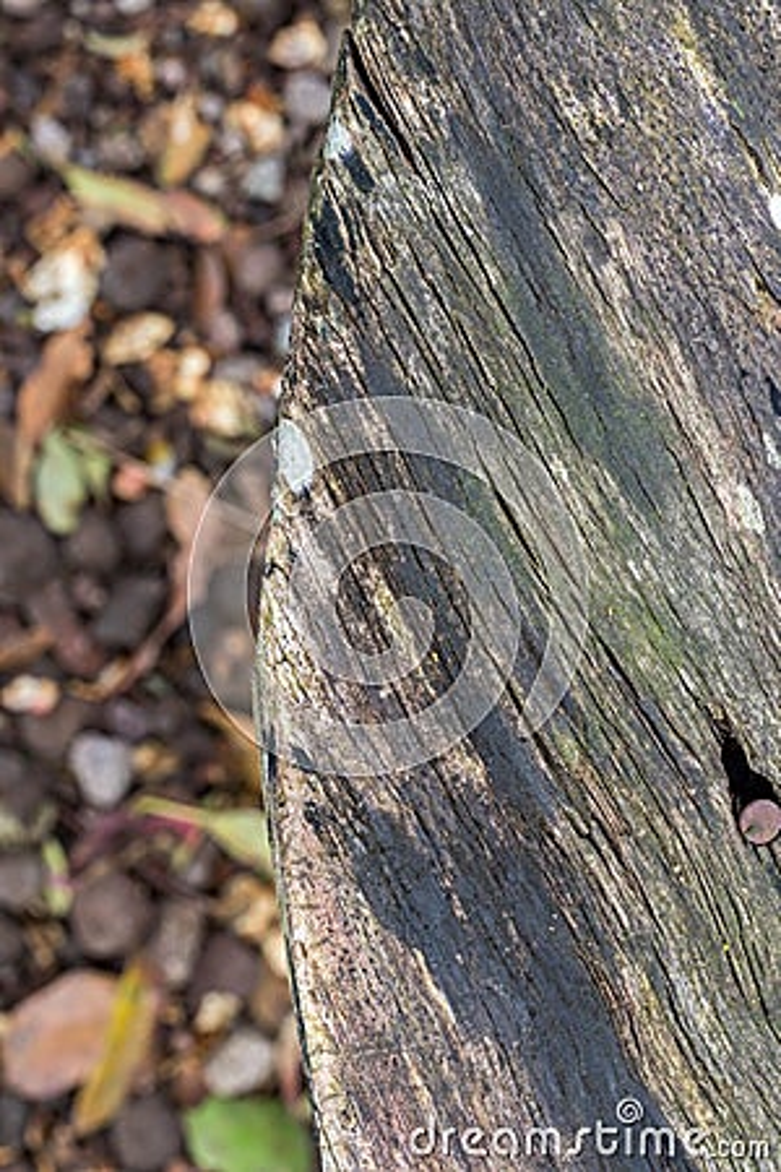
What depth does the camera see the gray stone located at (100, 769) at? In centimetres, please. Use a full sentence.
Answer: From where the picture was taken, the gray stone located at (100, 769) is about 60.9 centimetres away.
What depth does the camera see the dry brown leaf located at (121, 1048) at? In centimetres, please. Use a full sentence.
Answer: From where the picture was taken, the dry brown leaf located at (121, 1048) is about 59.2 centimetres away.
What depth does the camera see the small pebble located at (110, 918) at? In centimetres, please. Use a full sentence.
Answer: From where the picture was taken, the small pebble located at (110, 918) is about 60.0 centimetres away.
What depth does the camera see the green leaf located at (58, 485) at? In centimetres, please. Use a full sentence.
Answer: From where the picture was taken, the green leaf located at (58, 485) is about 61.8 centimetres away.
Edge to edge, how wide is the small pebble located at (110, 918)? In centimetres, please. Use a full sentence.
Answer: The small pebble located at (110, 918) is roughly 2.1 centimetres across.
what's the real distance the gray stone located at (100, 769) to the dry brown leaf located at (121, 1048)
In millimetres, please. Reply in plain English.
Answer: Straight-line distance, the gray stone located at (100, 769) to the dry brown leaf located at (121, 1048): 68 millimetres.
